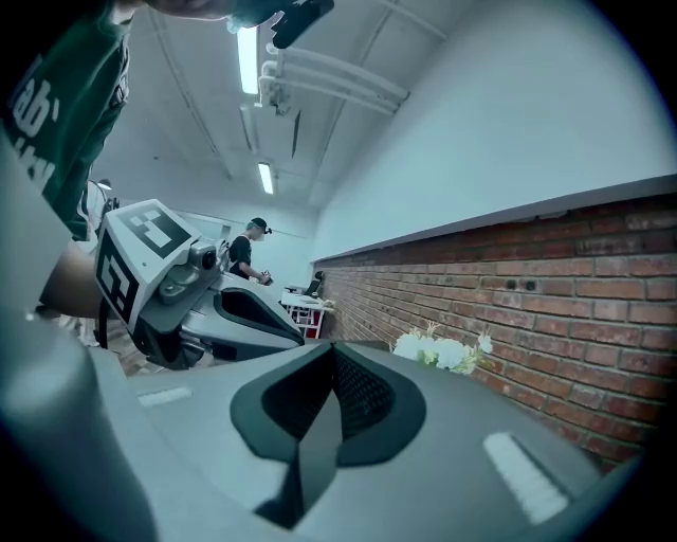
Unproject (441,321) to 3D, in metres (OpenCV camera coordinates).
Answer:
(0.506, 0.264, 0.663)

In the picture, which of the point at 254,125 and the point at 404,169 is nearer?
the point at 404,169

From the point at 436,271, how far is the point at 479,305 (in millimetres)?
292

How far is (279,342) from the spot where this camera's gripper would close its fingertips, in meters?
0.052

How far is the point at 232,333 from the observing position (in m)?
0.110

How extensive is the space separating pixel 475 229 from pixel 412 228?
32.5 centimetres

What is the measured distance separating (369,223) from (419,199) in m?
0.574

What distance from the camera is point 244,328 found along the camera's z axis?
0.395 feet

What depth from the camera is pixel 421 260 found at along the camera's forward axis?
2.880ft

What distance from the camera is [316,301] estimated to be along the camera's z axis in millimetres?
2115

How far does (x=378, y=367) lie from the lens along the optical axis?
75mm

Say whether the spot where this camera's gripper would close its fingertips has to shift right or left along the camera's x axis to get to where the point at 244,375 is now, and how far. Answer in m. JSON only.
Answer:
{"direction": "left", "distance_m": 0.036}

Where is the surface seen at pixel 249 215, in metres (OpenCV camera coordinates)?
(-2.360, -1.381, 3.936)

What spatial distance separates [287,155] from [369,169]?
1806 millimetres

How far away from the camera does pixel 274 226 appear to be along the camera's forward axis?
13.618 ft

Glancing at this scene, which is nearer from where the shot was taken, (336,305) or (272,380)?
(272,380)

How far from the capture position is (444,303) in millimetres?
673

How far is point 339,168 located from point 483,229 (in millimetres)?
2789

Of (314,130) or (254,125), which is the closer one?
(254,125)

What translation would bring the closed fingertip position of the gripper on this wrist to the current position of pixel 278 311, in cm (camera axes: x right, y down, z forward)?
(-5.7, -0.2, 6.3)

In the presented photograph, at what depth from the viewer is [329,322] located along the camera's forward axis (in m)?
2.197

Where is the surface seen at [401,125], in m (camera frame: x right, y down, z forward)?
(0.550, -1.183, 1.031)

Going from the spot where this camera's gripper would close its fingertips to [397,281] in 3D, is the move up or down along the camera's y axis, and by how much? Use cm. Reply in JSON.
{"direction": "down", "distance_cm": 4.9}

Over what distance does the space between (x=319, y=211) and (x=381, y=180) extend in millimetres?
3333

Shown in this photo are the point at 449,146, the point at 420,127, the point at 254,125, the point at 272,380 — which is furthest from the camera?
the point at 254,125

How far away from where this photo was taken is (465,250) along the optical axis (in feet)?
2.014

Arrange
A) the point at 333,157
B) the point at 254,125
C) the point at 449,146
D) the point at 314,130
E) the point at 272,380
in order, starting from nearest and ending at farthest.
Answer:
the point at 272,380, the point at 449,146, the point at 254,125, the point at 314,130, the point at 333,157
